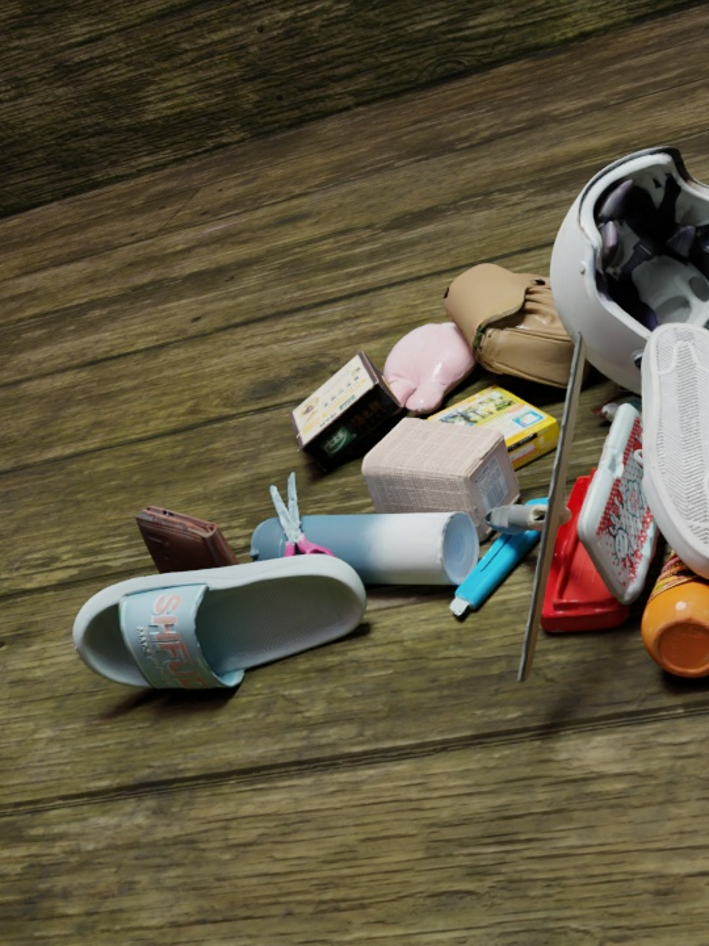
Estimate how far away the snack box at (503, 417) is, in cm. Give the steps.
Edges: (428, 418), (557, 440)
Real size across the view ≈ 13.4 cm
Size in the image = √((557 − 428)² + (440 − 418)²) = 131 px
Focal length ≈ 1200 px
Distance = focal length × real size ÷ size in the image = 1200 × 13.4 ÷ 131 = 122.7 cm
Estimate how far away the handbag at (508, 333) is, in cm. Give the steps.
Edges: (447, 316), (559, 316)
Real size across the view ≈ 12.2 cm
Size in the image = 559 − 447 = 112 px
Distance = focal length × real size ÷ size in the image = 1200 × 12.2 ÷ 112 = 130.7 cm
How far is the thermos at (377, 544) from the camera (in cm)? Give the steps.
Edges: (250, 548), (478, 548)
Real size across the view ≈ 20.5 cm
Size in the image = 478 − 250 = 228 px
Distance = focal length × real size ÷ size in the image = 1200 × 20.5 ÷ 228 = 107.9 cm
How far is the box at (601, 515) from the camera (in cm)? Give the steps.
Edges: (635, 398), (585, 631)
Real size across the view ≈ 19.3 cm
Size in the image = √((635 − 585)² + (631 − 398)²) = 238 px
Distance = focal length × real size ÷ size in the image = 1200 × 19.3 ÷ 238 = 97.3 cm
